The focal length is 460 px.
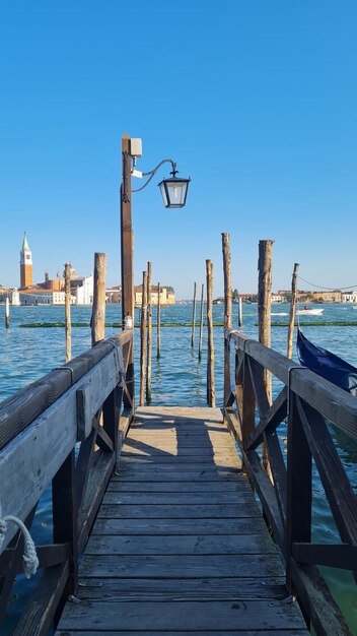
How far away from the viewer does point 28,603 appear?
1.86 meters

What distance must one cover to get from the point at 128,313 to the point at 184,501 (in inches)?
114

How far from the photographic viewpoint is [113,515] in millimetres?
3090

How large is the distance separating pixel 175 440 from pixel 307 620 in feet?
9.41

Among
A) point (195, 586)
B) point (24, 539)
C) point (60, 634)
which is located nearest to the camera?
point (24, 539)

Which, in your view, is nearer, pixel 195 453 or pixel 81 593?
pixel 81 593

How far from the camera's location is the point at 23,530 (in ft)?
3.83

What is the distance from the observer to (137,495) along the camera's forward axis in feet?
11.3

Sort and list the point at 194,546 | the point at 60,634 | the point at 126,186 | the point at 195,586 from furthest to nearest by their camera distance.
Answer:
the point at 126,186 > the point at 194,546 > the point at 195,586 > the point at 60,634

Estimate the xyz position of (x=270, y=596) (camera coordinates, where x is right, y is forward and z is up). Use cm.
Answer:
(44, 221, -134)

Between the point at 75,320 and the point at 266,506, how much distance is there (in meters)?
59.2

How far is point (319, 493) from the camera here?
18.3 feet

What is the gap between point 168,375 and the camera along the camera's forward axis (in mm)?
16031

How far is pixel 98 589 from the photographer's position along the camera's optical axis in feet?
7.46

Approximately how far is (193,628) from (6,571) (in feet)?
3.13

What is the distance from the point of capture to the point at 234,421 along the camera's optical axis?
5.10 metres

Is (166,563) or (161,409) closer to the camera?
(166,563)

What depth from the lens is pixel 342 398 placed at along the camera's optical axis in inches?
64.5

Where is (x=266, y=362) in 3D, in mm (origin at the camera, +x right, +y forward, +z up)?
(554, 2889, -278)

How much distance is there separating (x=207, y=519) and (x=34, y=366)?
597 inches

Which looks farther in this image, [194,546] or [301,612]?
[194,546]

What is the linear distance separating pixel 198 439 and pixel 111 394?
1.68 m

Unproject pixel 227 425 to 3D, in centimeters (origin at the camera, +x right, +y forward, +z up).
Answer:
(58, 541, -126)
